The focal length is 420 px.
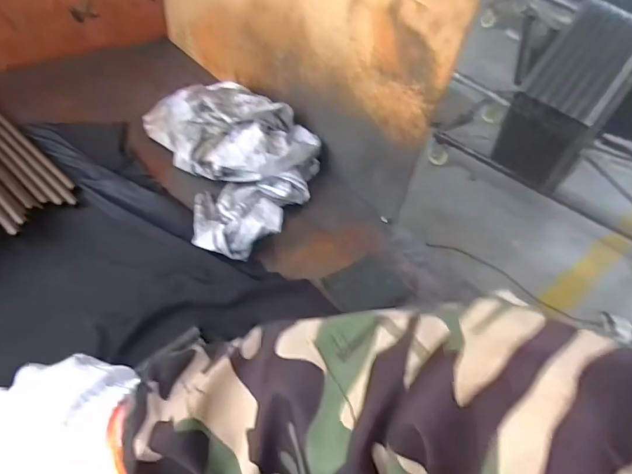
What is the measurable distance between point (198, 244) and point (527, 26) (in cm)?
153.5

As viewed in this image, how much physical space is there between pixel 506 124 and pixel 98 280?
1224 mm

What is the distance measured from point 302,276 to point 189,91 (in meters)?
0.376

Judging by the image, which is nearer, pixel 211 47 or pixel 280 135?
pixel 280 135

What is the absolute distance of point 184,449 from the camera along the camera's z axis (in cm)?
22.1

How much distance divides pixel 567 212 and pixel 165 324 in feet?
5.402

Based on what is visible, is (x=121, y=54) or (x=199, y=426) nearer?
(x=199, y=426)

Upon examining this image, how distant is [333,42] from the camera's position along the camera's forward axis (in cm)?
56.2

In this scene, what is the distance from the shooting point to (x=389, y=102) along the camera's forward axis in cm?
52.9

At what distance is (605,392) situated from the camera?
14.7 centimetres

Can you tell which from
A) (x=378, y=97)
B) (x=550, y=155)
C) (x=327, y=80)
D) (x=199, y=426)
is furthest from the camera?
(x=550, y=155)

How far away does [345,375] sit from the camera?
20.9cm

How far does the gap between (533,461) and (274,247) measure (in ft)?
1.402

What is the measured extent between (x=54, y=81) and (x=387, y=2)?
623 mm

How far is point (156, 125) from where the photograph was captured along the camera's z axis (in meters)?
0.669

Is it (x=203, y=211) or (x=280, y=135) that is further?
(x=280, y=135)

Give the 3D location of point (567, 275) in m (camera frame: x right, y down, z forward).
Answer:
(0.867, 0.134, 1.545)

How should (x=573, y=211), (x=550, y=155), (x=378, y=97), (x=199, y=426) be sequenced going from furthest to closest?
(x=573, y=211), (x=550, y=155), (x=378, y=97), (x=199, y=426)

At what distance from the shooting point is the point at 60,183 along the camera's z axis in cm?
57.6

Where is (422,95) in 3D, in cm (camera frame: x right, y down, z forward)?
(12.0, -16.1, 49.0)

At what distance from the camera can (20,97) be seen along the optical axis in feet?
2.320

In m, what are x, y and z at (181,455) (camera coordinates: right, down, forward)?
(-0.073, 0.117, 0.220)

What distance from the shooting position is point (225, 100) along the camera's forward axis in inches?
26.13
